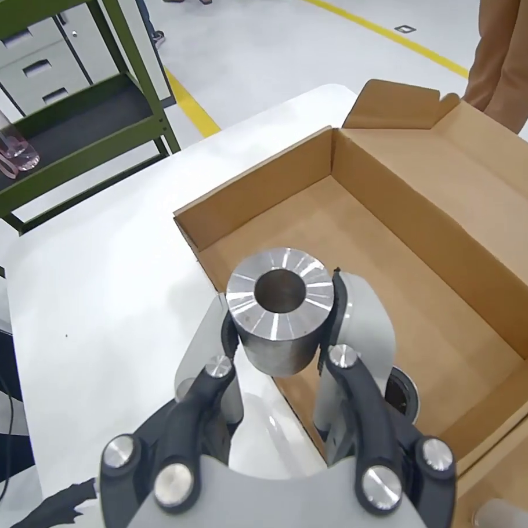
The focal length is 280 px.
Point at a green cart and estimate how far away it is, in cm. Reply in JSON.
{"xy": [44, 133], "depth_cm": 80.7}
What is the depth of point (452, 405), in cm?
24.3
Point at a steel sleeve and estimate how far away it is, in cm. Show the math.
Position in the image: (277, 342)
Opposite edges: (236, 329), (333, 290)
Apparent span = √((333 - 236)² + (329 - 290)²) = 105 px
True span ≈ 4.0 cm
Depth = focal length · true span / apparent span = 280 · 4.0 / 105 = 10.7 cm
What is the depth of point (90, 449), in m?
0.262
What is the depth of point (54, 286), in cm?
34.6
